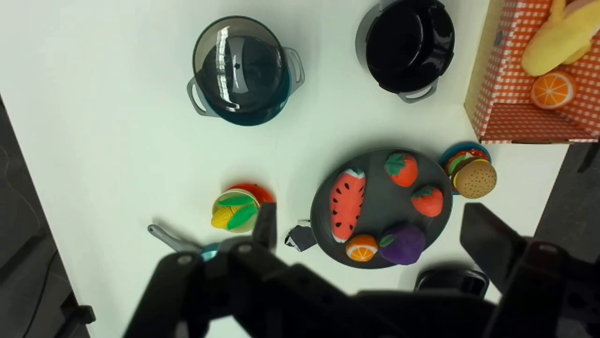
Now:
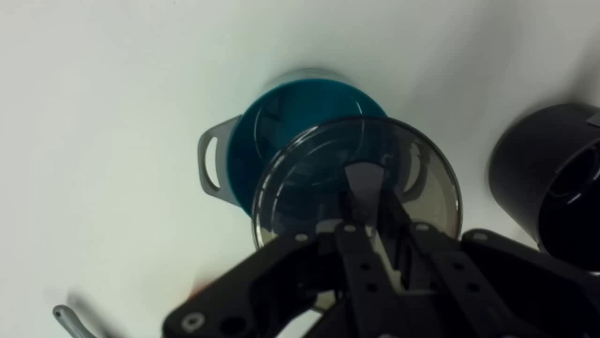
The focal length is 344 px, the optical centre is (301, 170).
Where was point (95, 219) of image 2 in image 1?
[152, 165]
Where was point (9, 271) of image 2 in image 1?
[115, 213]
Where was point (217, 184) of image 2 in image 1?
[204, 108]
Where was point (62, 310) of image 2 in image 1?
[152, 226]
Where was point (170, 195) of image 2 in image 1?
[187, 136]
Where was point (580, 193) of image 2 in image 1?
[417, 53]
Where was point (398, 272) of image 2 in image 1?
on the gripper
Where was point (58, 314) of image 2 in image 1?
[151, 230]
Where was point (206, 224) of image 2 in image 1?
[214, 147]
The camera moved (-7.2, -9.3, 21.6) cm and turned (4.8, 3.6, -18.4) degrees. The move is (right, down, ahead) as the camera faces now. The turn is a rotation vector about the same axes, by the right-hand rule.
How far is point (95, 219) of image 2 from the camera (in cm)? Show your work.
In image 1: (152, 165)
Lens distortion: small
Without the rotation = (152, 165) rotated by (-4.8, -3.6, 18.4) degrees = (131, 142)
Shift in y = 142 - 219 = -77 px
Pixels from centre = 142 - 170 = -28 px
Depth = (focal length * move down - pixels from centre * move ahead) / shift = (344 * (-9.3) - (-28) * 21.6) / (-77) = (-3199.2 - (-604.8)) / (-77) = -2594.4 / (-77) = 33.7 cm
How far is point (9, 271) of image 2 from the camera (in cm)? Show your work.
In image 1: (115, 213)
Lens distortion: small
Without the rotation = (115, 213) rotated by (-4.8, -3.6, 18.4) degrees = (76, 177)
Shift in y = 177 - 271 = -94 px
Pixels from centre = 177 - 170 = 7 px
Depth = (focal length * move down - pixels from centre * move ahead) / shift = (344 * (-9.3) - 7 * 21.6) / (-94) = (-3199.2 - 151.2) / (-94) = -3350.4 / (-94) = 35.6 cm
